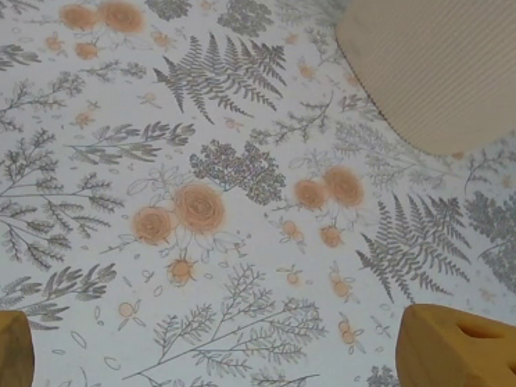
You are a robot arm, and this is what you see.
distance camera the floral cloth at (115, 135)
A. 25.7 inches
B. 16.7 inches
B. 16.7 inches
By how much, and which way, is the floral cloth off to the side of the gripper?
A. right by 2.9 inches
B. left by 2.9 inches
B. left by 2.9 inches
